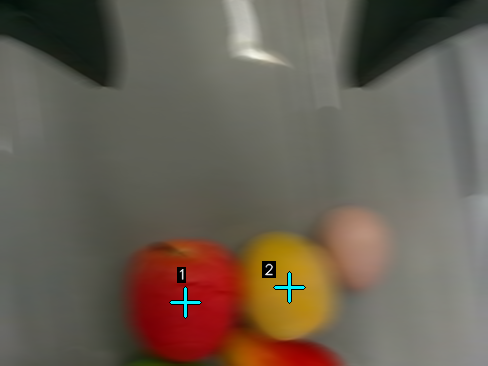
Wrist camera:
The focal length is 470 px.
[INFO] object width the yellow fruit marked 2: 58mm
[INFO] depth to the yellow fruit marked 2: 271mm
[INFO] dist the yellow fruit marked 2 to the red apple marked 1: 61mm
